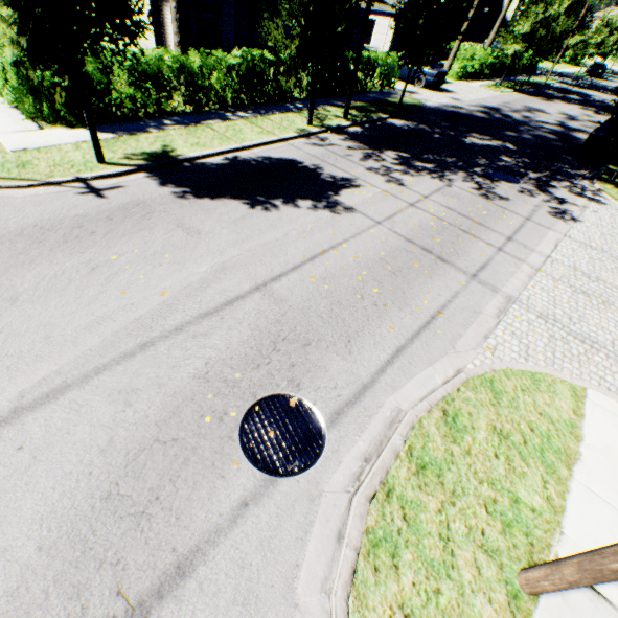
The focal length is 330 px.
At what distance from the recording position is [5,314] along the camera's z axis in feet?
16.5

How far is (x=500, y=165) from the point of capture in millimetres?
13670

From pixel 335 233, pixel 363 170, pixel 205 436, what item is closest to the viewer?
pixel 205 436

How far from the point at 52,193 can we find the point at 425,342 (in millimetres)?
8574

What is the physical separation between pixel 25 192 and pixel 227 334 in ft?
19.9

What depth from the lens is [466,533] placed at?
3.84 meters

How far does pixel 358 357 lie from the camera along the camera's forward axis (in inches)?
218

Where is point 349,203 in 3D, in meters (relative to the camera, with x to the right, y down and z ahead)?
(1.13, -2.95, 9.35)

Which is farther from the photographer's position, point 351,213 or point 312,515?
point 351,213

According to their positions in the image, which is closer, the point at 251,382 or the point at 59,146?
the point at 251,382

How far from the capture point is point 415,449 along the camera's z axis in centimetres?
446

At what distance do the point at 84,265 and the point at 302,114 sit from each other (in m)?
11.8

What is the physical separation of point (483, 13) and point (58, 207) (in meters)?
65.3

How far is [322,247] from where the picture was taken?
761 cm

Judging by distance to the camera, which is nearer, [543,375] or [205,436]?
[205,436]

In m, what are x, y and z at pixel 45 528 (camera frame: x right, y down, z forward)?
(-2.65, 2.20, 3.34)

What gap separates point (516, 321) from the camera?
22.1 feet

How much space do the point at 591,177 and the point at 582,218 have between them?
5435 millimetres

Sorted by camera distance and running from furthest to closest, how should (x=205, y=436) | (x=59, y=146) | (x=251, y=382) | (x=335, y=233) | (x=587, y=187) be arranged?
1. (x=587, y=187)
2. (x=59, y=146)
3. (x=335, y=233)
4. (x=251, y=382)
5. (x=205, y=436)

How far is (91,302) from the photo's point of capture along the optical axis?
5455 millimetres

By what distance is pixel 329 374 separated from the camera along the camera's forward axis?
522cm

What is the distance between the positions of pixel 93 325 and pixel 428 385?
5.31 metres

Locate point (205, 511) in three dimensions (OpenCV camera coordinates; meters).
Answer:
(-1.13, 2.22, 3.66)
